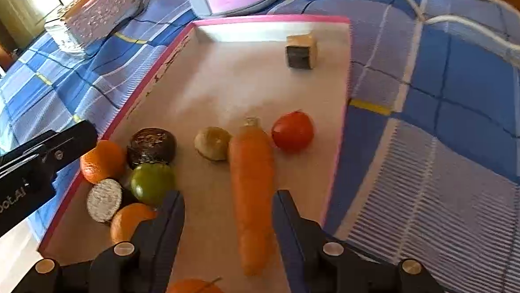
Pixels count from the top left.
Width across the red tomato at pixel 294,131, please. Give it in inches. Approximately 1.2 in.
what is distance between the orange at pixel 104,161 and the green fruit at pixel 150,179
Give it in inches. Somewhere around 1.8 in.
